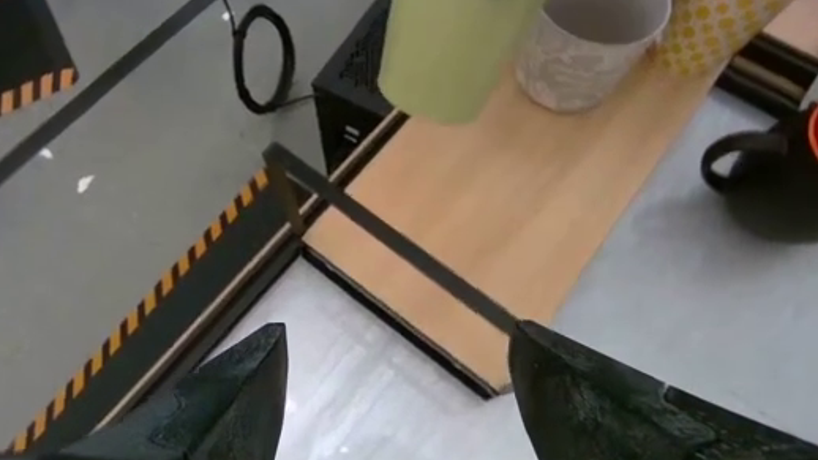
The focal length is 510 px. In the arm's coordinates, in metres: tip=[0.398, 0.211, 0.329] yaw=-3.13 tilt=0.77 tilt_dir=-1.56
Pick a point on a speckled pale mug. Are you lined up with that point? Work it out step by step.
Speckled pale mug: pixel (605, 15)
Where the gripper would land, going straight down: (372, 449)
Offset right in the image ≈ 0.196 m
Offset up in the image ≈ 0.327 m
Image right, in the arm's axes = (cos(yaw), sin(yaw)) = (cos(-3.13), sin(-3.13)) = (-1.000, -0.012)
Image up, in the arm's axes = (-sin(yaw), cos(yaw)) = (0.012, -1.000)
Move = offset right × image right + offset up × image up = 0.196 × (-1.000, -0.012) + 0.327 × (0.012, -1.000) = (-0.192, -0.329) m
New position = tip + move = (0.398, 0.211) + (-0.192, -0.329) = (0.206, -0.118) m
Distance to move = √((-0.192)² + (-0.329)²) = 0.381 m
Lined up (within 0.02 m)? 0.381 ≥ 0.02, so no
